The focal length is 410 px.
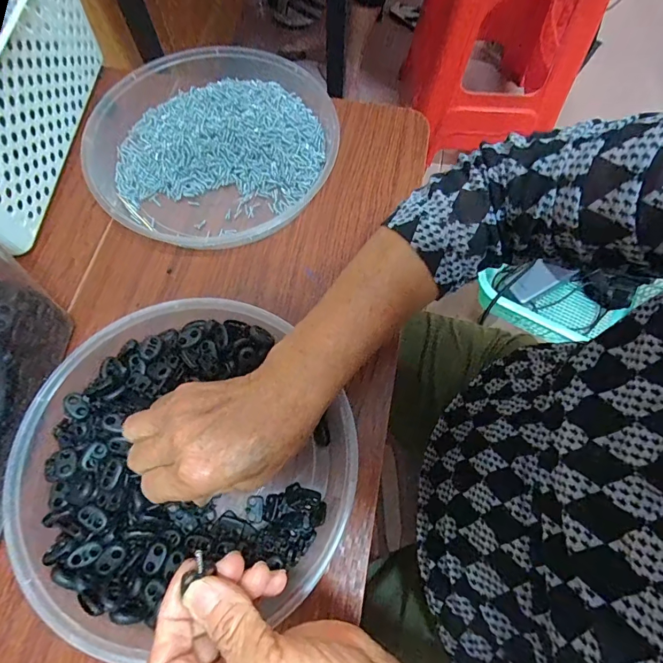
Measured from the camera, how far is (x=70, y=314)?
0.357m

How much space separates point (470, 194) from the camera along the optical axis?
25.9 cm

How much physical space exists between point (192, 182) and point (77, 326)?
174mm

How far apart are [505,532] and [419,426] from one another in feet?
0.693

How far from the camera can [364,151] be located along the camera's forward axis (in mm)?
428

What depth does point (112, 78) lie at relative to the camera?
18.72 inches

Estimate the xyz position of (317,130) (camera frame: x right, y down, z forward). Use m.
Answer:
(-0.014, -0.209, 0.421)

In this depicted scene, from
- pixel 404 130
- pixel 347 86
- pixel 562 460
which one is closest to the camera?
pixel 562 460

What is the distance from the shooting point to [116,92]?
1.396ft

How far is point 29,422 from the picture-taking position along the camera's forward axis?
0.928ft

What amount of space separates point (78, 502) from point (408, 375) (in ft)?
1.136

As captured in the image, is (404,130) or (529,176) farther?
(404,130)

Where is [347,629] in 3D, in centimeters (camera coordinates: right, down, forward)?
(0.8, 15.2, 20.8)

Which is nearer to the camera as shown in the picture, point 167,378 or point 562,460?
point 562,460

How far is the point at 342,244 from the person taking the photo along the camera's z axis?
38.4cm

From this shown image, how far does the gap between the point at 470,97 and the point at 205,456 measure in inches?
43.43

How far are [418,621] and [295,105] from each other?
52.0cm

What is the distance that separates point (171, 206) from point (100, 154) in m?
0.086

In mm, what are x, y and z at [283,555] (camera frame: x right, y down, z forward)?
(-32, 150, 272)

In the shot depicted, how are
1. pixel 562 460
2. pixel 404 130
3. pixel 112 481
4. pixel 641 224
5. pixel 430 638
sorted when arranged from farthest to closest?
pixel 404 130 > pixel 430 638 > pixel 112 481 > pixel 562 460 > pixel 641 224

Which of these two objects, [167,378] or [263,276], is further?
[263,276]

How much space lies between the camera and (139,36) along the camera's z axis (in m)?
0.787

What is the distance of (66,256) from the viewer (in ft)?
1.260
